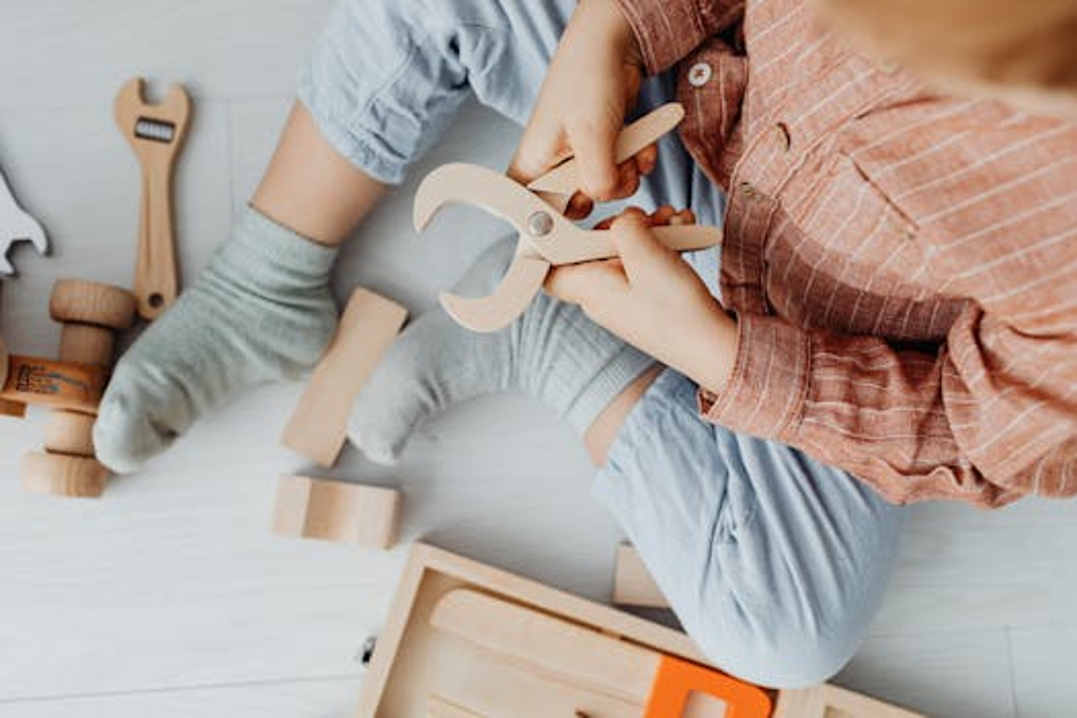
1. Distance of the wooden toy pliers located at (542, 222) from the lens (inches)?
28.2 in
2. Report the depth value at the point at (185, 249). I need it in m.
0.944 m
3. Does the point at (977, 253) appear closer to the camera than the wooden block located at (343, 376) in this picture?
yes
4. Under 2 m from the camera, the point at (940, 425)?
yes
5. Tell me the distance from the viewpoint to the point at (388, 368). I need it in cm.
91.6 cm
